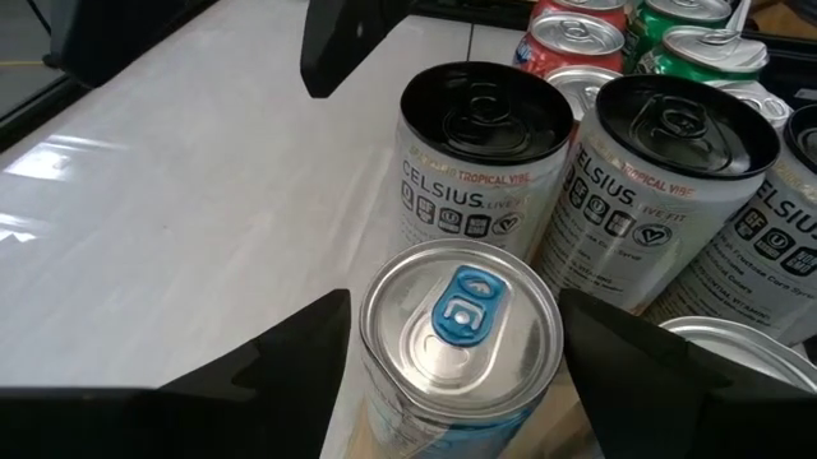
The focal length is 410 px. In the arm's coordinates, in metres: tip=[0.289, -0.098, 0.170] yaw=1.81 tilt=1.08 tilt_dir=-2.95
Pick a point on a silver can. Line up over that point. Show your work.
Silver can: pixel (456, 318)
Going straight down, the gripper lands at: (450, 305)
Gap right in the image ≈ -0.001 m
Gap up in the image ≈ -0.010 m
Image right, in the arm's axes = (cos(yaw), sin(yaw)) = (cos(1.81), sin(1.81)) = (-0.237, 0.972)
Image up, in the arm's axes = (-sin(yaw), cos(yaw)) = (-0.972, -0.237)
Move = gap right · image right + gap up · image up = -0.001 · (-0.237, 0.972) + (-0.010) · (-0.972, -0.237) = (0.010, 0.001) m
Goal = tip + move = (0.289, -0.098) + (0.010, 0.001) = (0.299, -0.097) m
Distance to move = √(0.010² + 0.001²) = 0.010 m
Already lined up (within 0.02 m)? 0.010 < 0.02, so yes
